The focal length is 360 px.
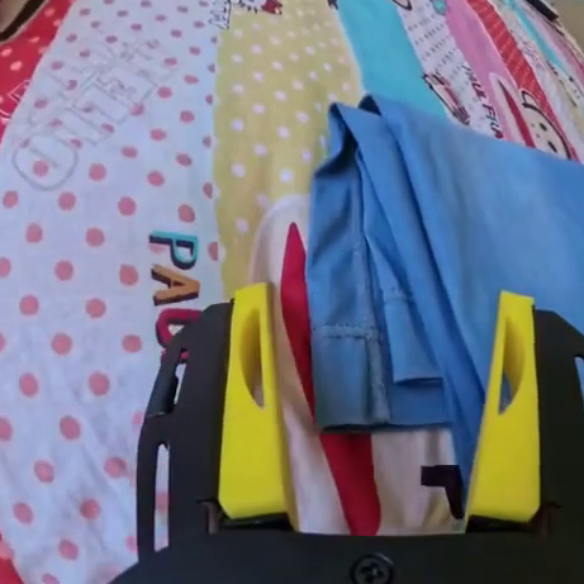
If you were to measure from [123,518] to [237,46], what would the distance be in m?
0.273

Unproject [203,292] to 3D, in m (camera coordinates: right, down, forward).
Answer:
(-0.039, 0.000, 0.158)

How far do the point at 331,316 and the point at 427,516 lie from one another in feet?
0.392

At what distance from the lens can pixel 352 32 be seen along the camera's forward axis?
29.2 centimetres

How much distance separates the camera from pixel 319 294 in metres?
0.172

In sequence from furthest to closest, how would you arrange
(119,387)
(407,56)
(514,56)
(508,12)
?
(508,12) → (514,56) → (407,56) → (119,387)

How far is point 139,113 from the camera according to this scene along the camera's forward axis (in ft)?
0.573

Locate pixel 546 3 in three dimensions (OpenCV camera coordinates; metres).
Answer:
(0.901, -1.168, 0.880)

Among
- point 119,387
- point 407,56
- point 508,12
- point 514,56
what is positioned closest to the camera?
point 119,387

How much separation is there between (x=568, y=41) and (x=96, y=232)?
1.581 meters

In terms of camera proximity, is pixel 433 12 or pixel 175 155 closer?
pixel 175 155

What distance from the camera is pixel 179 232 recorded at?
0.535 ft

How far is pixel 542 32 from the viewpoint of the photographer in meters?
0.728

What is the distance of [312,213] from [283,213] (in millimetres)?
15

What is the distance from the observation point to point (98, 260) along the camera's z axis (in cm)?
14.5

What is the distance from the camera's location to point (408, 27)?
1.175ft

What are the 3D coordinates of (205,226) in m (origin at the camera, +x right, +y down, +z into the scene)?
(-0.041, -0.031, 0.169)

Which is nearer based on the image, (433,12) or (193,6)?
(193,6)

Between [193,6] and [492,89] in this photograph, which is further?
[492,89]

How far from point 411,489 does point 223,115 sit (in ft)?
0.748

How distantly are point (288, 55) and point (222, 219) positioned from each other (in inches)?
6.06

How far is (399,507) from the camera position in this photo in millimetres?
156

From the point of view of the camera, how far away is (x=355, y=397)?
0.157 metres
